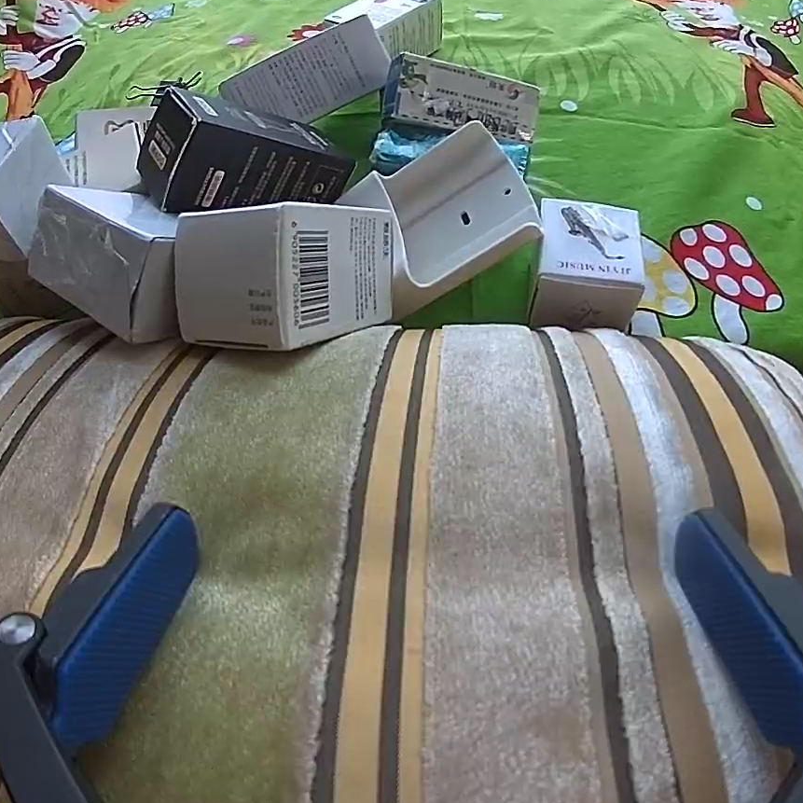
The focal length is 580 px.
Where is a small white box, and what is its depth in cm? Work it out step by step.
Pixel: (276, 277)
Edges: (283, 203), (283, 349)
Span in pixels = 349 − 203 = 146 px
Physical span ≈ 3.9 cm
Distance = focal length × physical span ÷ span in pixels = 580 × 3.9 ÷ 146 = 15.5 cm
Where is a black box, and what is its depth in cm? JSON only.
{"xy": [208, 151], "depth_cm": 19.2}
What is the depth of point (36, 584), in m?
0.091
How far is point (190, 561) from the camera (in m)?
0.097
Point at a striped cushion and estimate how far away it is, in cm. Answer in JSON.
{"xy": [436, 719], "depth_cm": 7.2}
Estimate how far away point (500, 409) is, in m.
0.130
